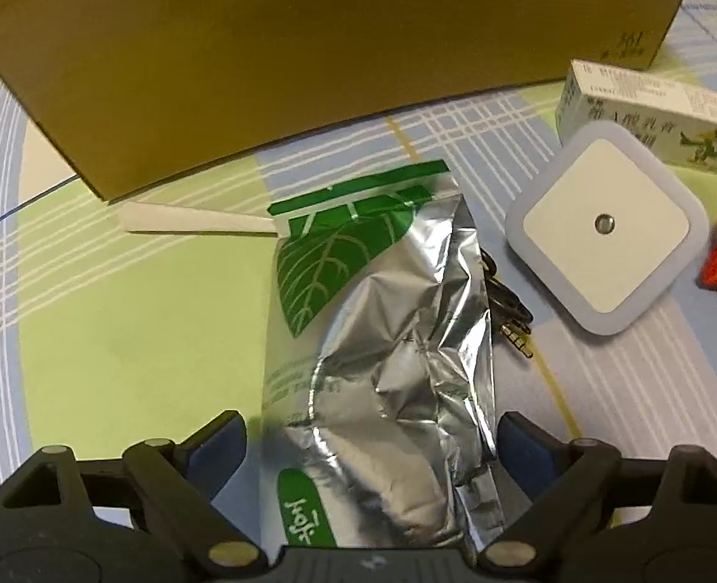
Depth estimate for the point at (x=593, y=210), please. 154 millimetres
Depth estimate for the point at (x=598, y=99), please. 183 millimetres
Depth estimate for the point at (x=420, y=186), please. 153 millimetres
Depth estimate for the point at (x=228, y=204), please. 212 millimetres
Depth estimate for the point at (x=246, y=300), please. 191 millimetres
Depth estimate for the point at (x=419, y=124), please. 225 millimetres
